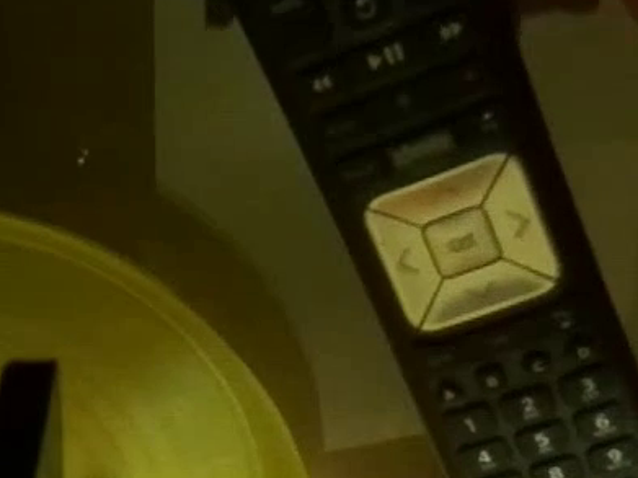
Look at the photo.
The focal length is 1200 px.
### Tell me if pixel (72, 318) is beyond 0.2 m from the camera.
yes

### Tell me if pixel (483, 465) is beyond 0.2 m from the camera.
yes

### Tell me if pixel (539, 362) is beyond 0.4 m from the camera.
no

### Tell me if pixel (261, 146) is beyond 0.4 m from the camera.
no

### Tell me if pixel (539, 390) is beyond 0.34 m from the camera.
no

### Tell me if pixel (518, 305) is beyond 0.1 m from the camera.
yes

